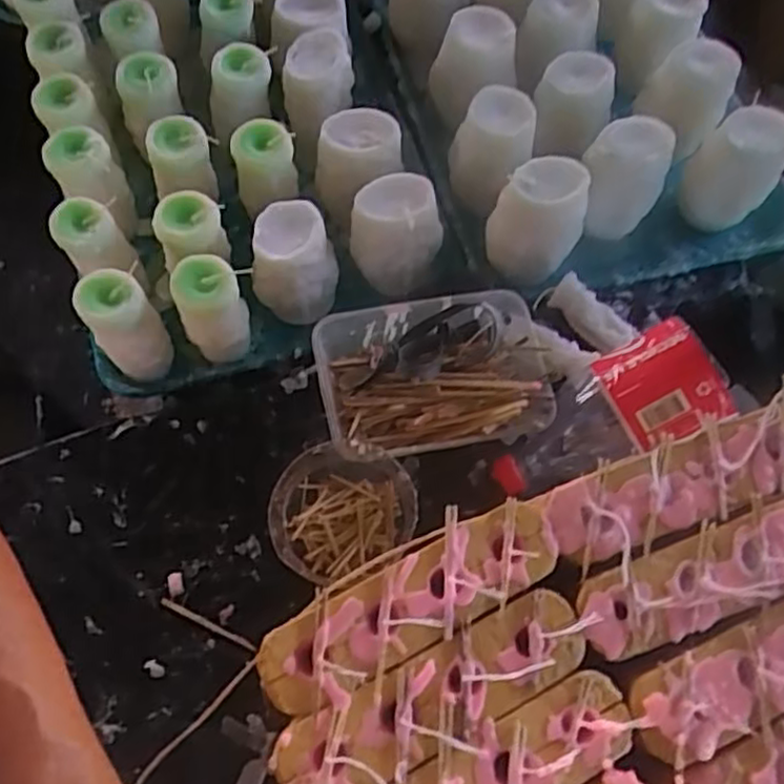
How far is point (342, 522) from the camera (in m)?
0.52
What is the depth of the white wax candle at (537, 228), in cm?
66.8
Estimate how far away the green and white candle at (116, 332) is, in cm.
62.2
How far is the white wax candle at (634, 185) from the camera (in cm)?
68.4
